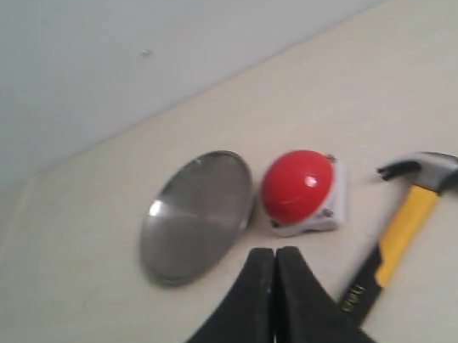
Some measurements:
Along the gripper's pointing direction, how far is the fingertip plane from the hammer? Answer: To be level with the hammer, the gripper must still advance 27.1 centimeters.
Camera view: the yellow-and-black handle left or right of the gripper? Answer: In the photo, the yellow-and-black handle is found to the right of the gripper.
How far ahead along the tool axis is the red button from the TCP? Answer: Counting only the direction the gripper points, the red button is ahead of the jaw tips by 30.3 centimeters.
